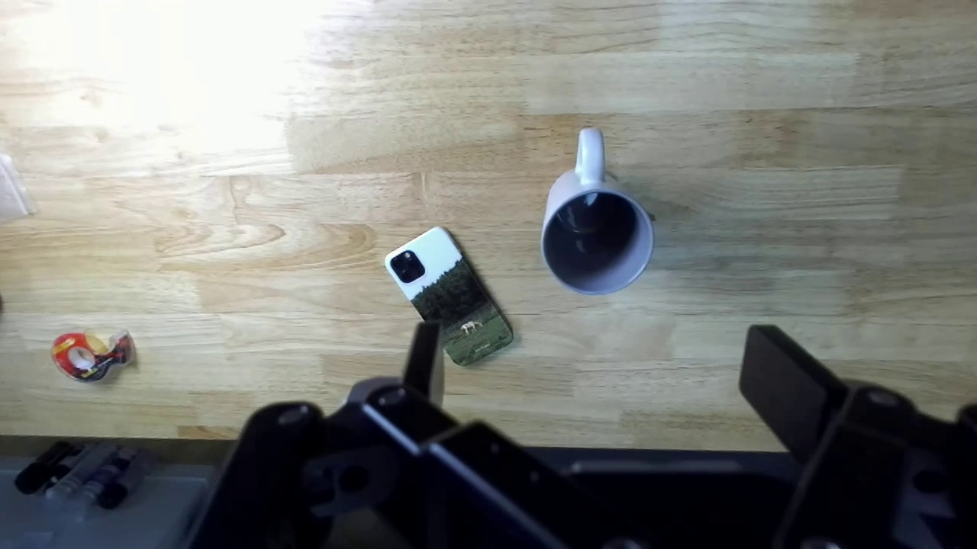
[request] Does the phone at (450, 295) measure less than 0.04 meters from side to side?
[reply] no
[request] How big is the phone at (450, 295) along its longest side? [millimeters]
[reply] roughly 148 millimeters
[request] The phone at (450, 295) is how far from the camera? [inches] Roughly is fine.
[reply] roughly 23 inches
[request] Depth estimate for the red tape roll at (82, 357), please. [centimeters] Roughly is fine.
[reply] roughly 64 centimeters
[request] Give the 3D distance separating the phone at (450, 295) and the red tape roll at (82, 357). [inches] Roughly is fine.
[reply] roughly 17 inches
